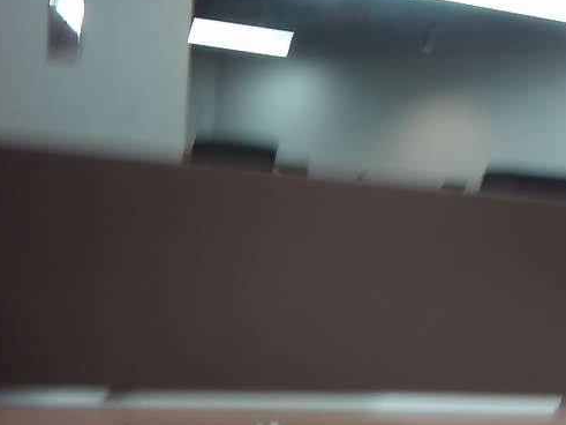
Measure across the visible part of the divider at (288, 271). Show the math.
True span ~ 30.4 cm
Opposite edges: (278, 390), (297, 179)
Span in pixels = sqrt((297 - 278)**2 + (390 - 179)**2) = 212 px
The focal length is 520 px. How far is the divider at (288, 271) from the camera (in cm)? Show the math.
Distance = focal length * true span / span in pixels = 520 * 30.4 / 212 = 74.6 cm
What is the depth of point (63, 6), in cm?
118.7
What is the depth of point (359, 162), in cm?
301.2
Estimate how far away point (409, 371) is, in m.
0.769
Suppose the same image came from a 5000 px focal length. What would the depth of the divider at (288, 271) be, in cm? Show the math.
Distance = focal length * true span / span in pixels = 5000 * 30.4 / 212 = 717.0 cm
